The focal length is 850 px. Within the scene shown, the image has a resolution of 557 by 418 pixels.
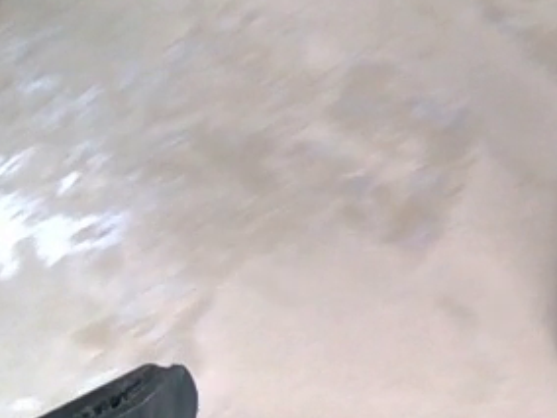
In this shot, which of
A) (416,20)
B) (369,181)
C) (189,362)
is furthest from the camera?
(416,20)

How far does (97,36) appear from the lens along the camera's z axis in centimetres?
37.5

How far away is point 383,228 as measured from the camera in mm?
379

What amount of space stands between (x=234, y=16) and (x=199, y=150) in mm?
65

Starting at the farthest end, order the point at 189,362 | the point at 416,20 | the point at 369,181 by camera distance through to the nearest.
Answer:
the point at 416,20 → the point at 369,181 → the point at 189,362

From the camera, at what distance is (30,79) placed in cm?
36.6

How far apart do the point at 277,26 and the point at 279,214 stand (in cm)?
8.7

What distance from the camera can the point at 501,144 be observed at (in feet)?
1.32

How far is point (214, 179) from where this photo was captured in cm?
36.9

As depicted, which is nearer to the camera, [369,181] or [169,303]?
[169,303]

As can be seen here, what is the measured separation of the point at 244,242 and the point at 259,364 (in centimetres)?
5.1

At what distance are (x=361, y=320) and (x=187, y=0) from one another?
0.517 feet

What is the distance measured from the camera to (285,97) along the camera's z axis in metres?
0.39

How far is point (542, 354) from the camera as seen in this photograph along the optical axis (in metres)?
0.38

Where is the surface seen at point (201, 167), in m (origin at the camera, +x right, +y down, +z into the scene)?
(-0.030, -0.017, 0.370)

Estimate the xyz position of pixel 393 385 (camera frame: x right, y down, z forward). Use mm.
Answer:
(49, 76, 362)

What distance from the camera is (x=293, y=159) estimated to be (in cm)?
37.9

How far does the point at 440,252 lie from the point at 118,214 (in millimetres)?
138

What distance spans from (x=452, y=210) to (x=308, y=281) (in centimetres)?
7.7

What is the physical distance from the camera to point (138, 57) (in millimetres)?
377

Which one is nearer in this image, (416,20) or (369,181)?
(369,181)

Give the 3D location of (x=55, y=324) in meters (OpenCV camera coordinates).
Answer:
(-0.080, 0.044, 0.342)
